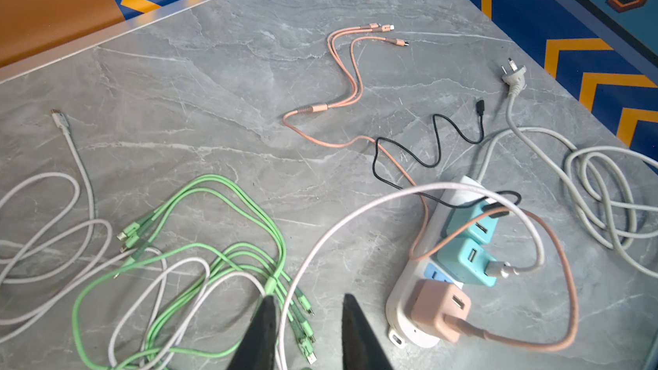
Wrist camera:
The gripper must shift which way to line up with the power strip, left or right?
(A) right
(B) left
A
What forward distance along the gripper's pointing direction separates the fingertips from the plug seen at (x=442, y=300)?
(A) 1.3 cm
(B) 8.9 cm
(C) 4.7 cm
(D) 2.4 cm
B
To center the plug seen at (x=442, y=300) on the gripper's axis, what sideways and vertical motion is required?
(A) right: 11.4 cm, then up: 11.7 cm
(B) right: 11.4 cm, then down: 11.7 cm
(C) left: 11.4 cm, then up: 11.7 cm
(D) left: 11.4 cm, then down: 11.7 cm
B
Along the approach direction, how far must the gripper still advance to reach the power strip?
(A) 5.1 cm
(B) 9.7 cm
B
